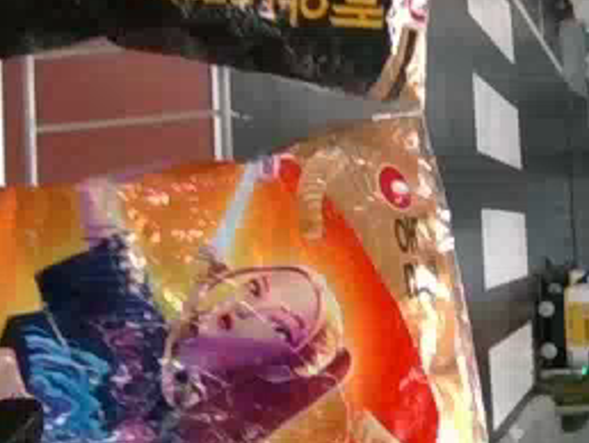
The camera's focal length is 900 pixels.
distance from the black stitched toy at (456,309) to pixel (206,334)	Not visible
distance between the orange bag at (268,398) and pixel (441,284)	62 mm
